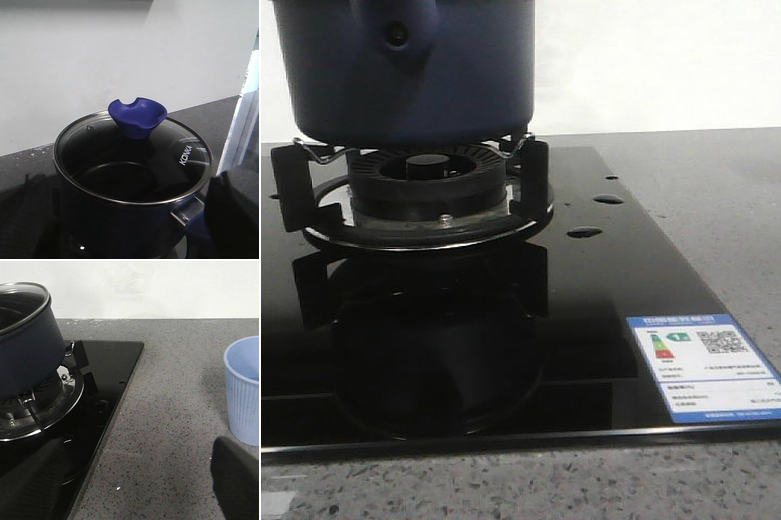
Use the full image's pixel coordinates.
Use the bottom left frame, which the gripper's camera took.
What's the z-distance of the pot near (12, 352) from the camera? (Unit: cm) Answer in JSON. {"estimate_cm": 30.2}
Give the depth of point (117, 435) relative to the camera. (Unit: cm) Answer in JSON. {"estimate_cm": 34.9}
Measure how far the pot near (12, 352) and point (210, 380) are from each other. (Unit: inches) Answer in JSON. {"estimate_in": 10.7}
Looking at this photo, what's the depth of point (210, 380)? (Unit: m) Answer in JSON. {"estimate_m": 0.395}
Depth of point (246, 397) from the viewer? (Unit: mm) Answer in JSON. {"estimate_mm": 245}
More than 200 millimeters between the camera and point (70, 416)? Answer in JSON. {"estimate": true}
